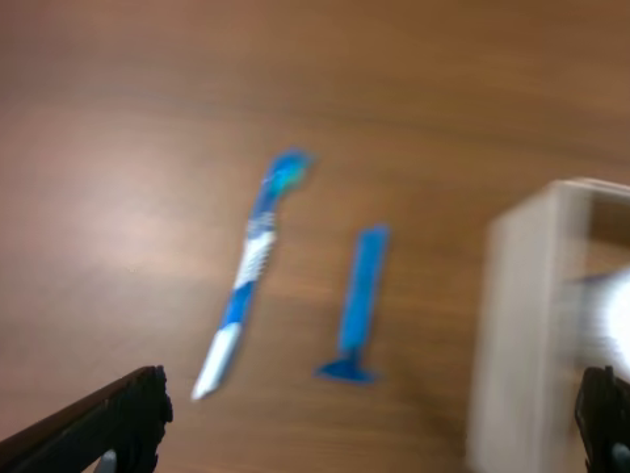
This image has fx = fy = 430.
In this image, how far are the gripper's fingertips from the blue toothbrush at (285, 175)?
That's about 10.5 inches.
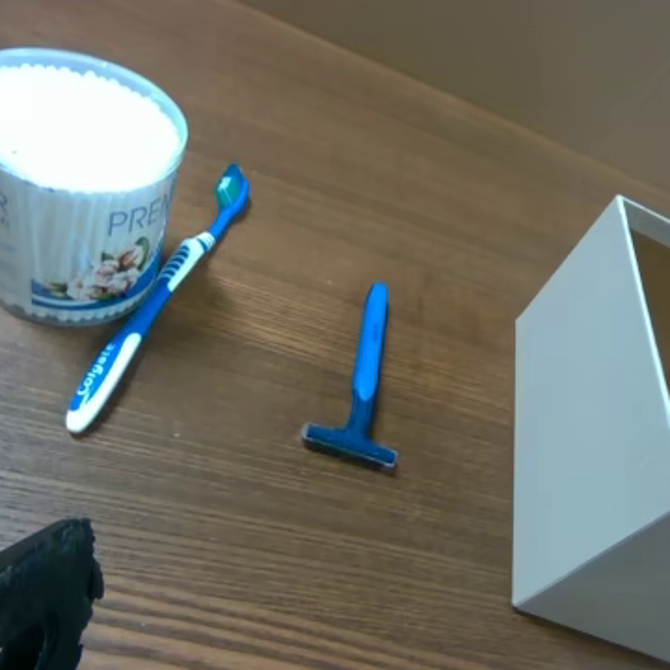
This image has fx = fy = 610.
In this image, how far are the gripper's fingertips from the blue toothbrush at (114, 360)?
That's about 7.4 inches.
